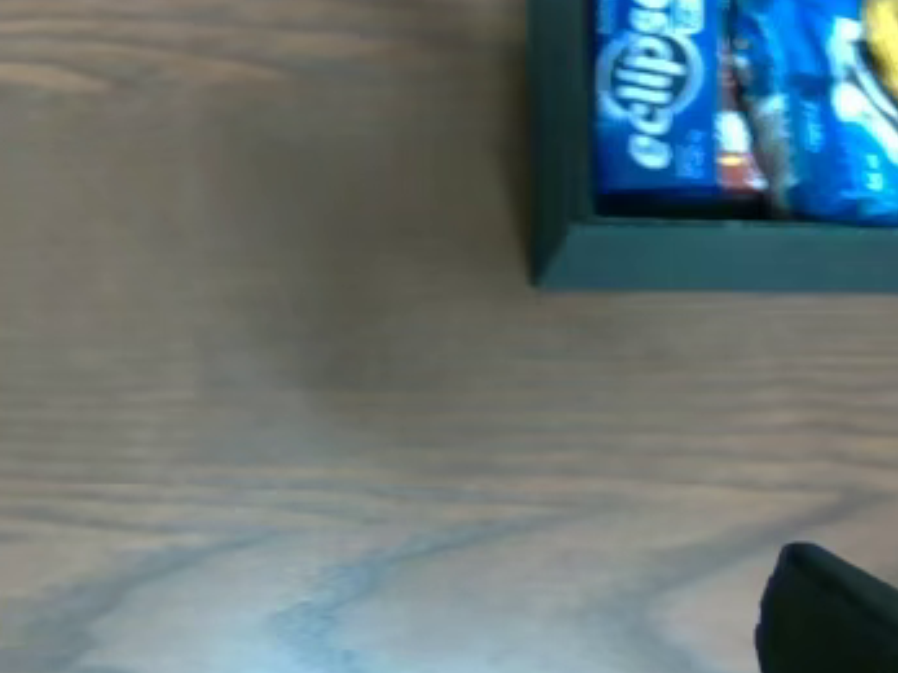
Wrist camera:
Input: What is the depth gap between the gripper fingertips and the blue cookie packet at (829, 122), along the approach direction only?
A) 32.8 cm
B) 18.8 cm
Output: B
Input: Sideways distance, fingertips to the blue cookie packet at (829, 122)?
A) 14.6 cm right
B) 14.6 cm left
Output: A
